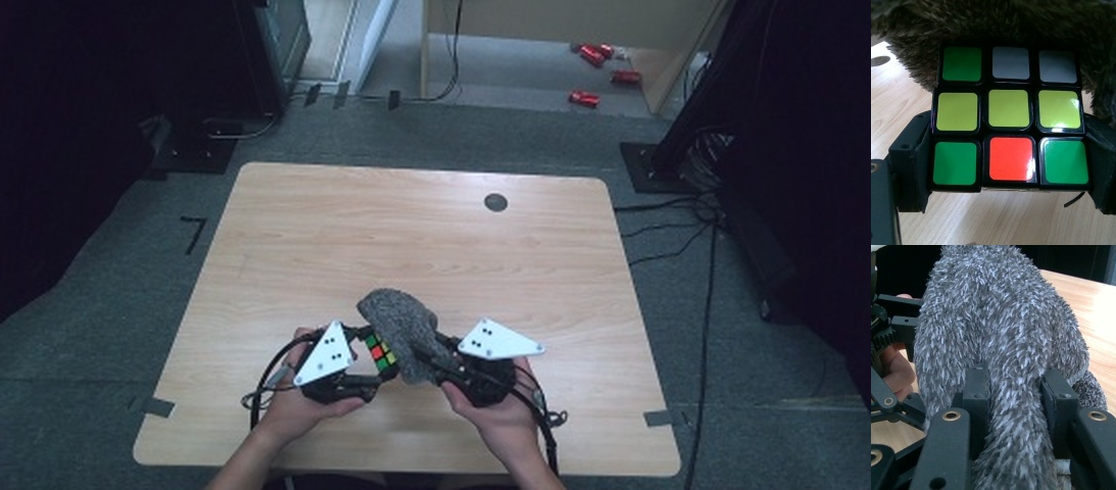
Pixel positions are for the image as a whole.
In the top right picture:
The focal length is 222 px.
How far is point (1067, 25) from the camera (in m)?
0.100
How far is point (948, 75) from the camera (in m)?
0.087
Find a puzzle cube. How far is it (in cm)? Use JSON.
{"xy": [1010, 118], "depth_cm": 8.5}
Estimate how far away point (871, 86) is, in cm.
36.6
